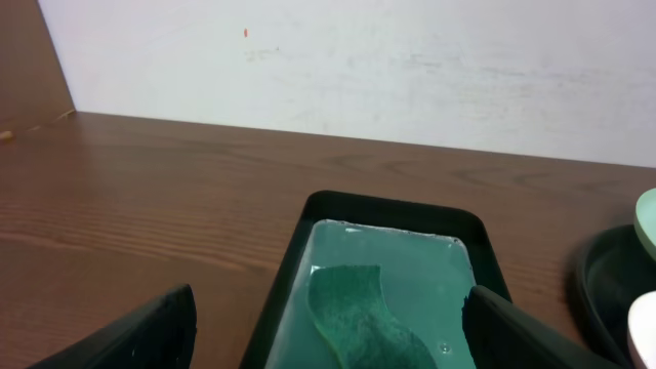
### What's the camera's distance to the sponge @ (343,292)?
approx. 11.9 inches

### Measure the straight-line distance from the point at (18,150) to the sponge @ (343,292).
approx. 21.8 inches

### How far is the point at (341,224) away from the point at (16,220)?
approx. 14.2 inches

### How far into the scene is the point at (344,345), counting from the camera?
approx. 10.2 inches

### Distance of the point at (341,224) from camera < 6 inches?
nope

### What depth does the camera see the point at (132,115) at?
approx. 25.0 inches

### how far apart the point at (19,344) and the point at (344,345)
approx. 9.5 inches

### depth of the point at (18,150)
approx. 20.0 inches

